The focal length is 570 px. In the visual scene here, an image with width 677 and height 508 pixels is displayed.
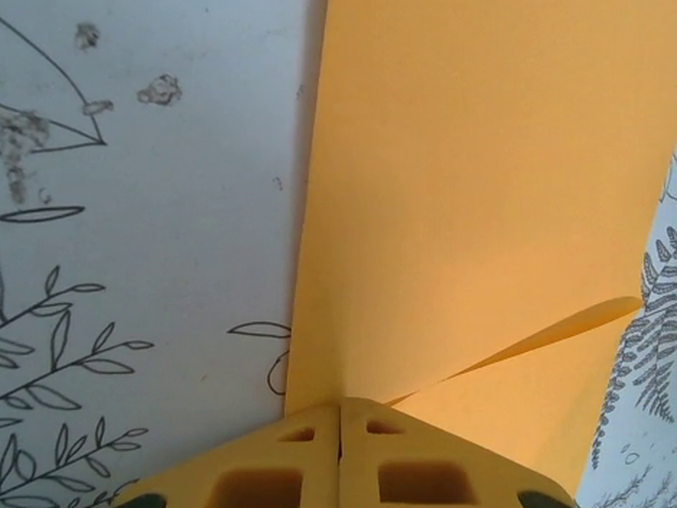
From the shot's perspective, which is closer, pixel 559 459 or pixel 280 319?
pixel 280 319

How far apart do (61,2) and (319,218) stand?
0.040 metres

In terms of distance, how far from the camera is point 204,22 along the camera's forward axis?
0.197ft

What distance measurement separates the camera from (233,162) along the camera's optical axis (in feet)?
0.224

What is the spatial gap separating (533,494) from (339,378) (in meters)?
0.035

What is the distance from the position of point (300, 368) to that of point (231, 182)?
0.105 ft

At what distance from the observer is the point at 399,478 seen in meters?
0.074

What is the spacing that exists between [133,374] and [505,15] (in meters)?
0.073

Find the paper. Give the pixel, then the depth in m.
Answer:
(507, 117), 0.092 m

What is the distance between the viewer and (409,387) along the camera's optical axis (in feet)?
0.337

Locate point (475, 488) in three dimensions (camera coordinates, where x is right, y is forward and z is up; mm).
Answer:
(16, 66, -26)

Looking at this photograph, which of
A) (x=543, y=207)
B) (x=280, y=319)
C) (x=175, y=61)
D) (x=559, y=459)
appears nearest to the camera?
(x=175, y=61)

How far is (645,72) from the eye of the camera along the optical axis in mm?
110

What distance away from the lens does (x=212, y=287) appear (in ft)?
0.240

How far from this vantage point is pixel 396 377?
0.100 meters

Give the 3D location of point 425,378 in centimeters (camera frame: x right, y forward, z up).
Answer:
(1.6, 10.4, -2.2)

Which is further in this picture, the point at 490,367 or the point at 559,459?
the point at 559,459

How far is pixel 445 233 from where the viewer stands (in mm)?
93
